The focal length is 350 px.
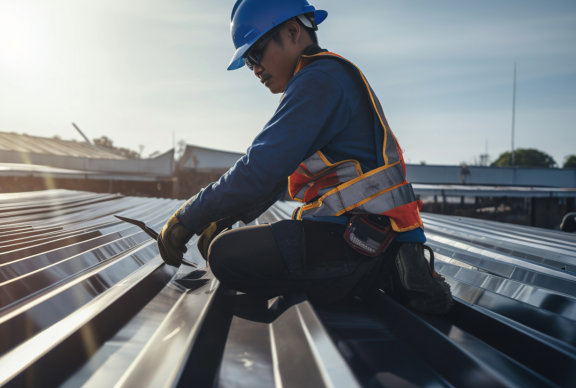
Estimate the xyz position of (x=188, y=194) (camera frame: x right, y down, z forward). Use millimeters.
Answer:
(-5686, 48, 19880)

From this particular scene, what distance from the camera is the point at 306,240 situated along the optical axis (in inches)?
51.5

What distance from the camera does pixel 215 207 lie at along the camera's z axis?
4.22 feet

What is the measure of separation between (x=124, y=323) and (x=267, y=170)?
2.20ft

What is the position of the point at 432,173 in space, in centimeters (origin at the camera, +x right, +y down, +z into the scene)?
(900, -126, 2192)

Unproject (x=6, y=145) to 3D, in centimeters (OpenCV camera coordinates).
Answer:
(-1683, -292, 2066)

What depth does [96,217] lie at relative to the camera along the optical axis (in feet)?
10.2

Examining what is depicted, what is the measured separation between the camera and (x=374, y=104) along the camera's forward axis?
131 cm

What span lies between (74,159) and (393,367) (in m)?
24.5

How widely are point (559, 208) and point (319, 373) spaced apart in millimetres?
20655

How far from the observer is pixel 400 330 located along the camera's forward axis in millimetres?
1135

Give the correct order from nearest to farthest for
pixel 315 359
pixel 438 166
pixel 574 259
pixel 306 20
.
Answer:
pixel 315 359, pixel 306 20, pixel 574 259, pixel 438 166

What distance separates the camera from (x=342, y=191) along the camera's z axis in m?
1.34

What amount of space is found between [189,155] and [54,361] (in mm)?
19969

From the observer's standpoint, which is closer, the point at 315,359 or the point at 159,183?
the point at 315,359

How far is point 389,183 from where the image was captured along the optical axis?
133 cm

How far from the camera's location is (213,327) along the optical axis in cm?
105

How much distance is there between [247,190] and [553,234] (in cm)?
373

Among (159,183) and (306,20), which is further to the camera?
(159,183)

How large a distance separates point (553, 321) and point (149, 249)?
188cm

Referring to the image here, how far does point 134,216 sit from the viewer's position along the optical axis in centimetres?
337

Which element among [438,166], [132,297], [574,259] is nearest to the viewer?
[132,297]

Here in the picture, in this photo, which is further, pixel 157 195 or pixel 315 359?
pixel 157 195
